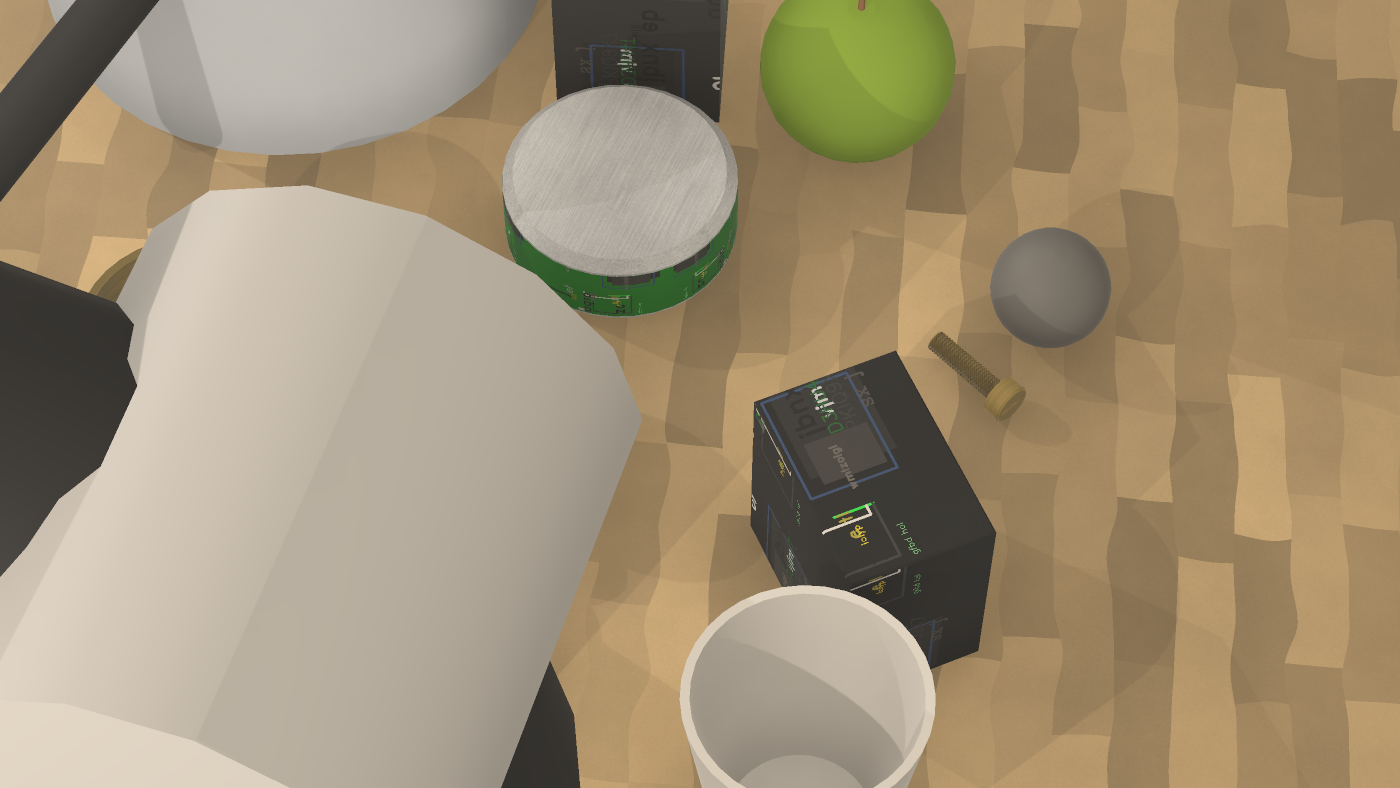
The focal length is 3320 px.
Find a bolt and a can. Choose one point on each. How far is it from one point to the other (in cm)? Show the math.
Bolt: pixel (980, 378), depth ~ 117.4 cm
Can: pixel (621, 199), depth ~ 118.6 cm
Difference in the image plane ~ 14.2 cm
Depth difference = 118.6 - 117.4 = 1.2 cm
Straight-line distance = sqrt(difference in the image plane**2 + depth difference**2) = sqrt(14.2**2 + 1.2**2) = 14.3 cm
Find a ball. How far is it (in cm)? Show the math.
Position in the image: (1050, 287)
Edge pixels: (990, 288), (1110, 288)
Size in pixels = 1110 - 990 = 120 px
Real size ~ 4.2 cm
Depth = focal length * real size / size in pixels = 3320 * 4.2 / 120 = 116.2 cm
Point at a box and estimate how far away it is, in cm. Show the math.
Position in the image: (872, 503)
Edge pixels: (801, 385), (941, 664)
Size in pixels = sqrt((941 - 801)**2 + (664 - 385)**2) = 312 px
Real size ~ 10.9 cm
Depth = focal length * real size / size in pixels = 3320 * 10.9 / 312 = 116.0 cm
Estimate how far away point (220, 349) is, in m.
0.505
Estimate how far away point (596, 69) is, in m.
1.225
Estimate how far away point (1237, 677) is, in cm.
112.2
